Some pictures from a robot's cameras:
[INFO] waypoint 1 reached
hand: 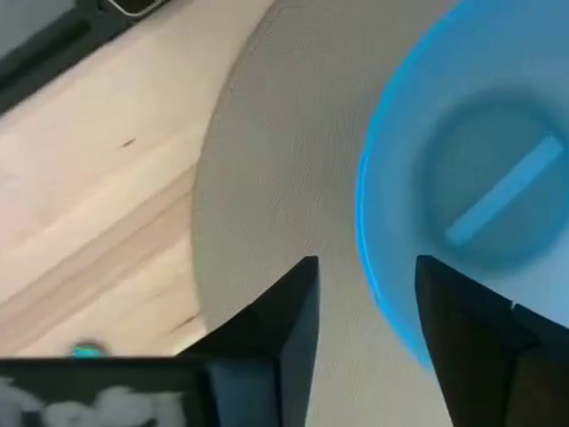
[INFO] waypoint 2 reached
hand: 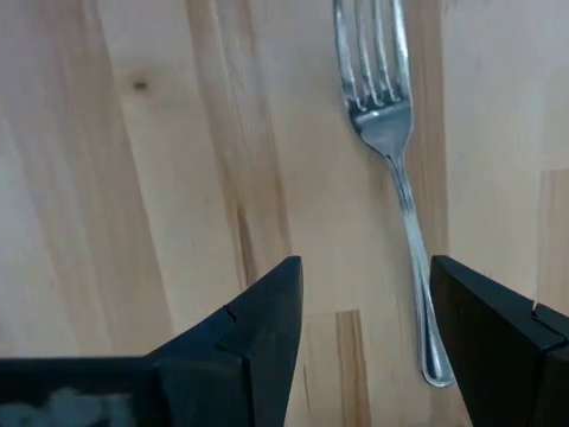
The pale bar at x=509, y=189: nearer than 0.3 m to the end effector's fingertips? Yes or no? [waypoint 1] yes
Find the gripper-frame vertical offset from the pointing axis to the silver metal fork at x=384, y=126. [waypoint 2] 0.032 m up
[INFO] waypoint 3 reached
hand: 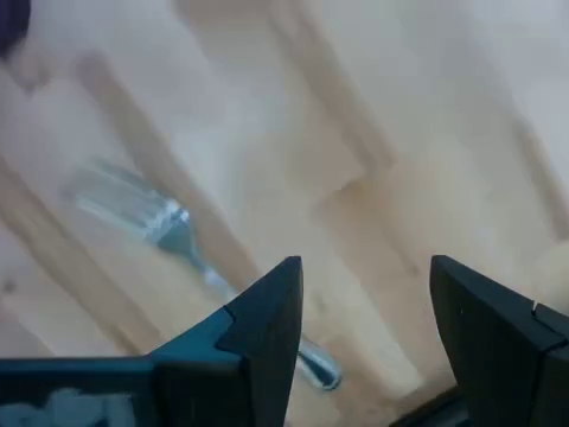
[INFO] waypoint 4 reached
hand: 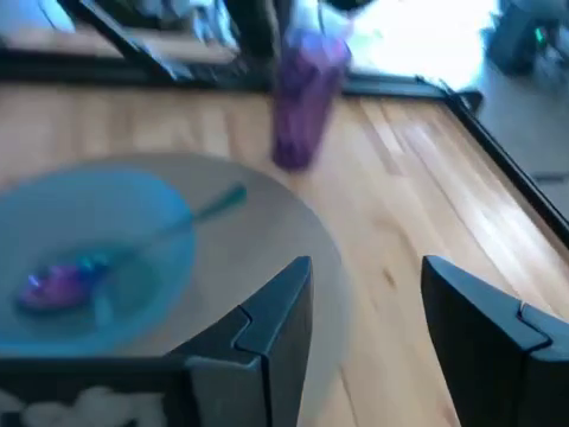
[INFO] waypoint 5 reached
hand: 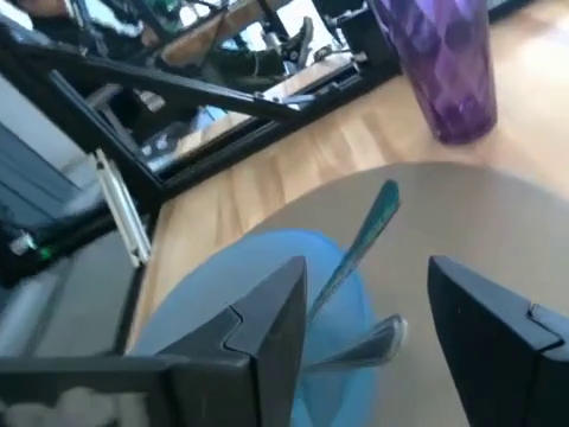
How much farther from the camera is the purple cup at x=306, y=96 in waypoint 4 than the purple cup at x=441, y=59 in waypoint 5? 0.130 m
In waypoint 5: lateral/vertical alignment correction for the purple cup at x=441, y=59 0.070 m to the right, 0.060 m up
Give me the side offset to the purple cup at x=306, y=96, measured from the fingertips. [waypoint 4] 0.048 m to the left
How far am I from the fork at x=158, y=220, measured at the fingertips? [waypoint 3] roughly 0.152 m
